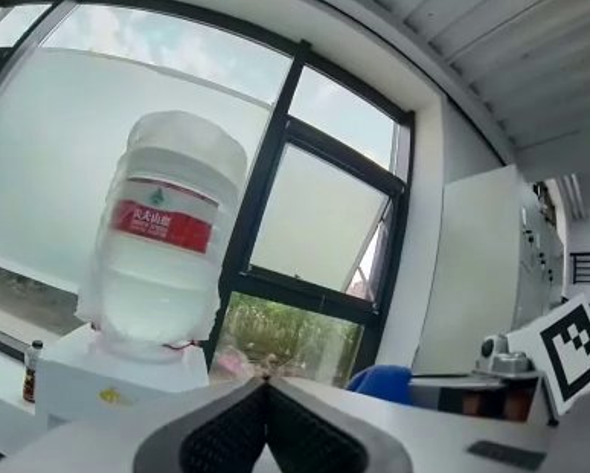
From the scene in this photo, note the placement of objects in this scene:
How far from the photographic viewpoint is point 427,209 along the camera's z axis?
1.291 meters

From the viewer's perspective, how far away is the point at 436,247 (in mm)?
1146

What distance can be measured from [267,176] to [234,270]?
1.549 feet

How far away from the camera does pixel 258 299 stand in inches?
44.96

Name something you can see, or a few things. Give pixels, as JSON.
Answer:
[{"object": "water dispenser", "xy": [116, 373]}]

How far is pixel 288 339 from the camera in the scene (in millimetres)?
1240

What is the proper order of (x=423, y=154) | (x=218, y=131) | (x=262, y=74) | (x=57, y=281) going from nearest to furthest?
(x=218, y=131) → (x=57, y=281) → (x=262, y=74) → (x=423, y=154)

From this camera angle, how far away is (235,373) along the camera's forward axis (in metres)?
1.110

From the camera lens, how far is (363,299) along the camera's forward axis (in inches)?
49.14

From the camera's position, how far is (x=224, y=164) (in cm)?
41.8

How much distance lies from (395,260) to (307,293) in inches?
24.34

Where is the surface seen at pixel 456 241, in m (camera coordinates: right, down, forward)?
(0.805, 0.009, 1.049)

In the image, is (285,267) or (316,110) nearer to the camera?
(285,267)

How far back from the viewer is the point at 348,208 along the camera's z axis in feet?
4.619

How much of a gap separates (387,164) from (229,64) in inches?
47.38

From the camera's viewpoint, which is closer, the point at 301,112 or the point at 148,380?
the point at 148,380

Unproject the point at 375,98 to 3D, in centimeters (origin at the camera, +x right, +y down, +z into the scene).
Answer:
(60.4, -101.9, 157.8)

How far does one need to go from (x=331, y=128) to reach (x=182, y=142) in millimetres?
1220
